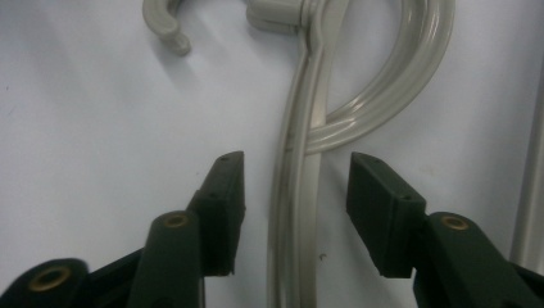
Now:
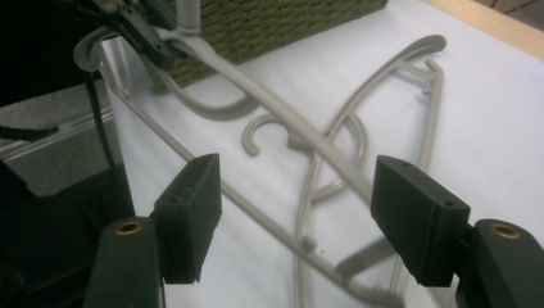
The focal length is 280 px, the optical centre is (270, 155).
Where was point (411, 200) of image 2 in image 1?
on the gripper
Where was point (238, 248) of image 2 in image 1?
hidden
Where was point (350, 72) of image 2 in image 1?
out of view
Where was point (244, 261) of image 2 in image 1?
hidden
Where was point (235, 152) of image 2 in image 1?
[143, 53]
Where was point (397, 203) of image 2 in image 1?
on the gripper
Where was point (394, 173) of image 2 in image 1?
on the gripper
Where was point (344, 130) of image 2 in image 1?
out of view
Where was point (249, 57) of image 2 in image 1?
out of view
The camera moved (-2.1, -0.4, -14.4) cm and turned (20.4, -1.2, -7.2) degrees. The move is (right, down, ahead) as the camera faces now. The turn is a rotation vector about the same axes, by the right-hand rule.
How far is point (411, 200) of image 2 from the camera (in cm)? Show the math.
Same point in image 1: it moves with the camera, so can't triangulate
Depth ≈ 7.9 cm
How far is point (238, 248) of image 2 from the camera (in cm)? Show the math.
Same point in image 1: hidden, so can't triangulate
Depth ≈ 24.0 cm
